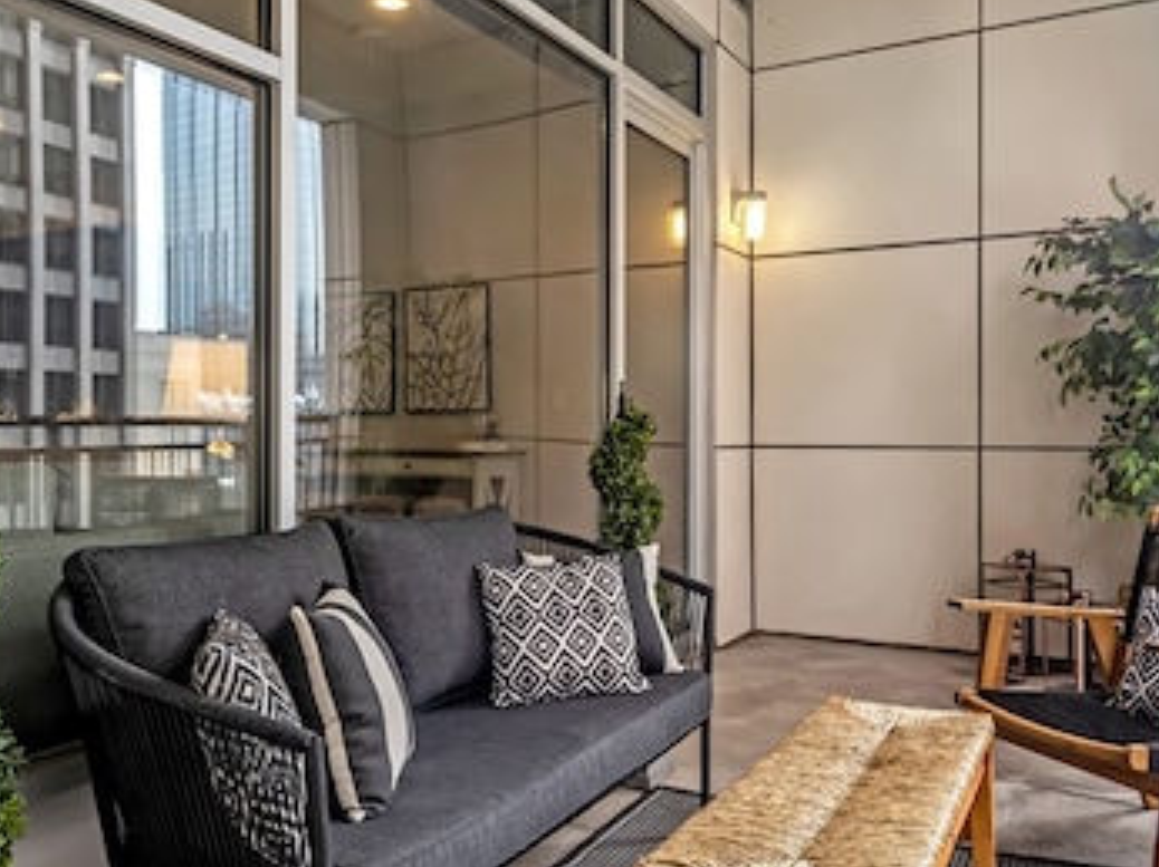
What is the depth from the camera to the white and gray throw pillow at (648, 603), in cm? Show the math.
Edges: (639, 546), (665, 674)
Real span across the line of sight ≈ 38.1 cm
Apparent span = √((665 − 639)² + (674 − 546)²) = 131 px
Focal length ≈ 1100 px
Distance from the camera = focal length × real span ÷ apparent span = 1100 × 38.1 ÷ 131 = 319.9 cm
